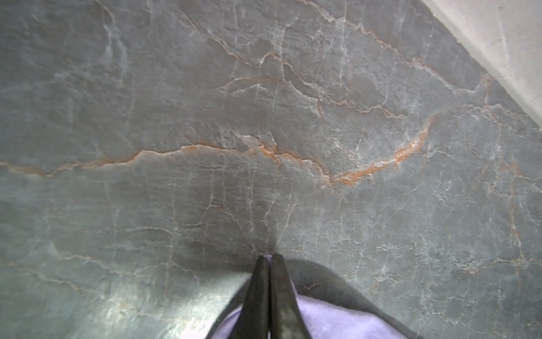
1. Point (187, 244) from point (356, 227), distance?
A: 9.3 centimeters B: 18.4 centimeters
A
2. How far into the scene is point (301, 154), counting from the camera?
A: 6.3 centimeters B: 10.1 centimeters C: 2.4 centimeters D: 3.9 centimeters
B
3. Q: distance between point (135, 137) and point (203, 161)?
A: 7.4 centimeters B: 2.9 centimeters C: 4.6 centimeters
B
